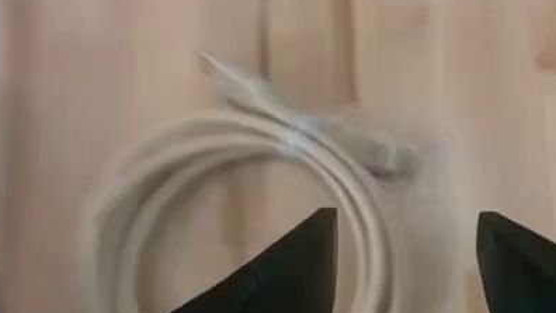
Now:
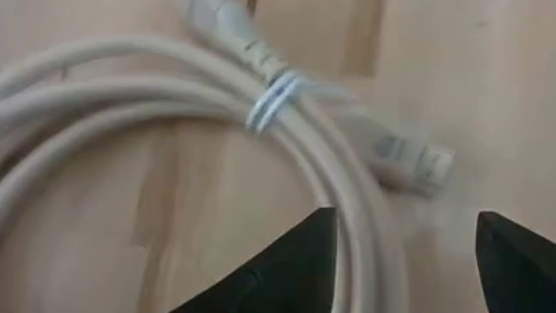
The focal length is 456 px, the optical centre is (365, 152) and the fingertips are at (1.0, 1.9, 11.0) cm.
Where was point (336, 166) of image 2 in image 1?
[346, 173]
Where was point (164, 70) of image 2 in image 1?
[220, 130]
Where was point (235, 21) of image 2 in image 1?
[261, 92]
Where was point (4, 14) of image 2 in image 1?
[101, 110]
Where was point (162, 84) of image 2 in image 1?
[223, 142]
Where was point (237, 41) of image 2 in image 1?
[265, 103]
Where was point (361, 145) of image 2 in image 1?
[359, 153]
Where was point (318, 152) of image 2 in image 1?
[332, 166]
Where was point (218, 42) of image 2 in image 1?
[252, 106]
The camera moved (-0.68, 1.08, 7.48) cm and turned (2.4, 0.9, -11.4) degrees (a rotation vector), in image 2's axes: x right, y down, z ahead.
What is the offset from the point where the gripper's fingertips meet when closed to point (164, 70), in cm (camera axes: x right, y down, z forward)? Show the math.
Match in image 1: (220, 130)
Lens distortion: small
Without the rotation = (220, 130) rotated by (-2.4, -0.9, 11.4) degrees = (218, 120)
Disparity in x = 218 - 164 = 54 px
Pixels from centre = 218 - 365 = -147 px
Depth = (focal length * move right - pixels from centre * move ahead) / disparity = (456 * (-0.68) - (-147) * 7.48) / 54 = (-310.08 - (-1099.56)) / 54 = 789.48 / 54 = 14.6 cm
Right of the camera = (x - centre x) * depth / focal length = (164 - 365) * 14.6 / 456 = -6.4 cm
Down from the camera = (y - centre y) * depth / focal length = (70 - 152) * 14.6 / 456 = -2.6 cm
Offset = (right, down, depth) - fingertips = (-6.4, -2.6, 14.6) - (1.0, 1.9, 11.0) = (-7.4, -4.5, 3.6) cm
If I closed now, would that point be between the fingertips? no
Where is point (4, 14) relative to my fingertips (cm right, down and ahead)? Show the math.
Match in image 1: (101, 110)
Lens distortion: small
Without the rotation = (101, 110) rotated by (-2.4, -0.9, 11.4) degrees = (105, 77)
Disparity in x = 105 - 4 = 101 px
Pixels from centre = 105 - 365 = -260 px
Depth = (focal length * move right - pixels from centre * move ahead) / disparity = (456 * (-0.68) - (-260) * 7.48) / 101 = (-310.08 - (-1944.8)) / 101 = 1634.72 / 101 = 16.2 cm
Right of the camera: about -13.0 cm
Down from the camera: about -4.9 cm
Offset = (right, down, depth) - fingertips = (-13.0, -4.9, 16.2) - (1.0, 1.9, 11.0) = (-14.0, -6.8, 5.2) cm
If I closed now, would that point be between the fingertips? no
